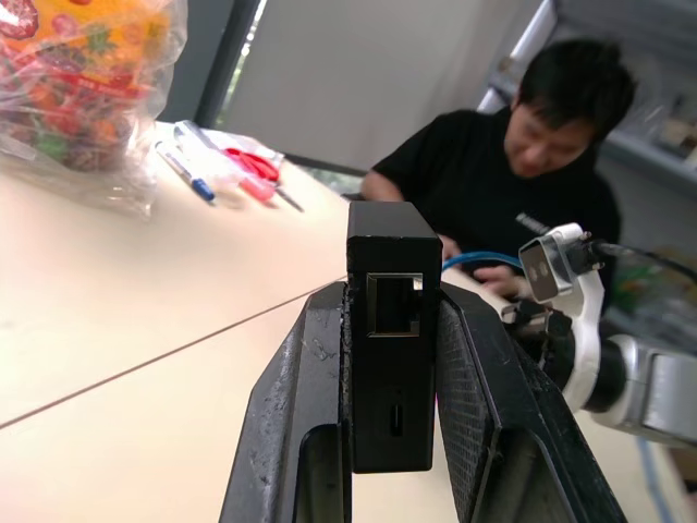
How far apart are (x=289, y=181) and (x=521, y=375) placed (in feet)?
2.278

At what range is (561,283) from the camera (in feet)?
0.941

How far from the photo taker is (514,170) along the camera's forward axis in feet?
2.849

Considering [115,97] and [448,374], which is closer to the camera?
[448,374]

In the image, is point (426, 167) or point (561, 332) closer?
point (561, 332)

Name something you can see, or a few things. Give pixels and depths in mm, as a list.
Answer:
- box [392, 359]: 91 mm
- person [513, 163]: 866 mm

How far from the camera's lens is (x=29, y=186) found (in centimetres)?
33.7

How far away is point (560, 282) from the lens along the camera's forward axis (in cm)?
28.7

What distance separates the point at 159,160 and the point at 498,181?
2.123 feet

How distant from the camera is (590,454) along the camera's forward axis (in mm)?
57

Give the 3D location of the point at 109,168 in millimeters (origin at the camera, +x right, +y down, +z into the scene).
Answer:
(-215, -85, 382)

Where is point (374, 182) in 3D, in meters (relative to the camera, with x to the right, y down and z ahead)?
(0.055, -0.175, 0.932)

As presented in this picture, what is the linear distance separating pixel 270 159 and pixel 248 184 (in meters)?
0.214

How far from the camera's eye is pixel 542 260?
0.293 meters

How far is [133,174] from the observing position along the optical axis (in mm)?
401

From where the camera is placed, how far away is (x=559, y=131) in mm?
808

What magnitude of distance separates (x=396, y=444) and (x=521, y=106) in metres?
0.880

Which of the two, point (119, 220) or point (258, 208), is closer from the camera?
point (119, 220)
